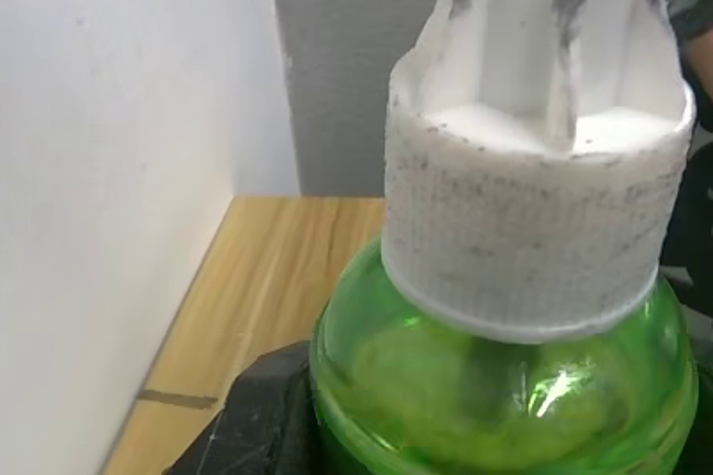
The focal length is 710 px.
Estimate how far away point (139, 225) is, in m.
0.404
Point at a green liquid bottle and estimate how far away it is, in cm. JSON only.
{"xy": [499, 472], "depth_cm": 6.3}
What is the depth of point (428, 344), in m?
0.064
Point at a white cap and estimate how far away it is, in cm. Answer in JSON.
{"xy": [543, 109], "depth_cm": 5.4}
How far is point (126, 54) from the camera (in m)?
0.383
